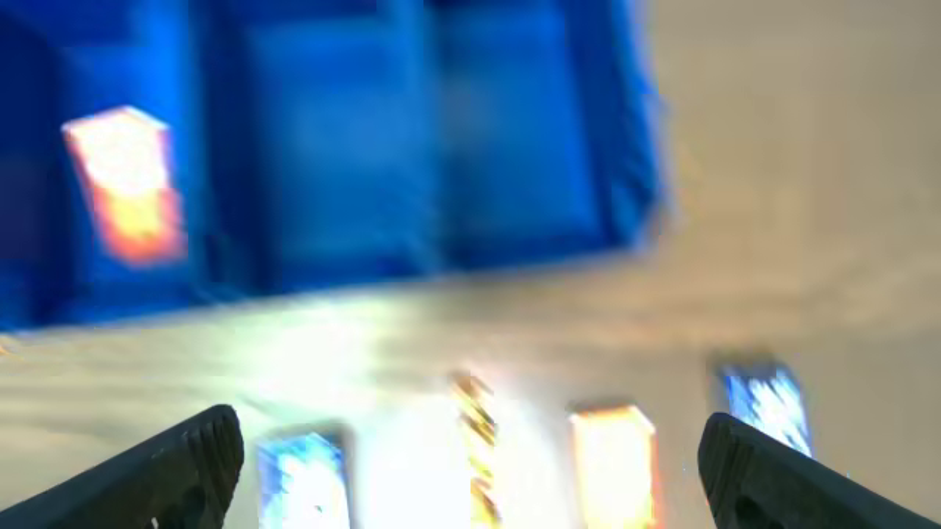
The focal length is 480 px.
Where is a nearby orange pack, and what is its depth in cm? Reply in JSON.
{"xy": [610, 463], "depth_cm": 26.8}
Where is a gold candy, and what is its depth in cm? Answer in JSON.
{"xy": [474, 428], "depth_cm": 26.7}
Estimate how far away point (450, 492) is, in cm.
26.2
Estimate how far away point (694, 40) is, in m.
0.303
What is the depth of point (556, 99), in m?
0.290
